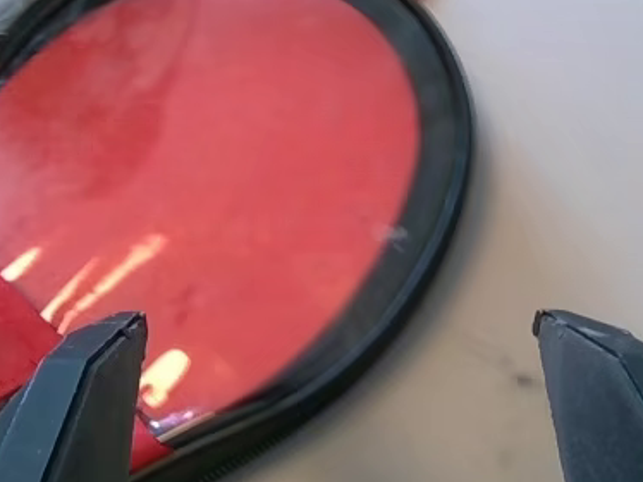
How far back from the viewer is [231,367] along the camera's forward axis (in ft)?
0.612

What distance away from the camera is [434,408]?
0.190 metres

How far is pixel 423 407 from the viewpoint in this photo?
19.0cm

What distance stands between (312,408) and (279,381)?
0.012m

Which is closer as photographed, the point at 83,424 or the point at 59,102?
the point at 83,424

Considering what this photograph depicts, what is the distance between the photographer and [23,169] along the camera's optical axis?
22.5cm

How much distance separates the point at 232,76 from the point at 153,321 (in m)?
0.090

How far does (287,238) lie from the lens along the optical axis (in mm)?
205

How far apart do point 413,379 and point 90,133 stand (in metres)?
0.134

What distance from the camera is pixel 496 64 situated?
0.782 ft

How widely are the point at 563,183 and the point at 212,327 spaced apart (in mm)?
117

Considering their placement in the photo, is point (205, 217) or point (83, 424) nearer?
point (83, 424)

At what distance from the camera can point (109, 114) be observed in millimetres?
232

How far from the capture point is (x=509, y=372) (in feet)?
0.632

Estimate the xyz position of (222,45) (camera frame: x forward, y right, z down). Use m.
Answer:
(0.241, -0.035, -0.068)

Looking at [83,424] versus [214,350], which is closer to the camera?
[83,424]

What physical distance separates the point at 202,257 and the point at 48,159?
68 millimetres

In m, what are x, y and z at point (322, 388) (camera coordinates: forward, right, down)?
(0.179, 0.000, 0.039)

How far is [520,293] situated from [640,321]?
3.4 cm

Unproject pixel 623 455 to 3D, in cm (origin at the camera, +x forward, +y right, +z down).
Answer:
(9.2, 4.1, 2.9)

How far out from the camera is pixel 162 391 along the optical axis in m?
0.184
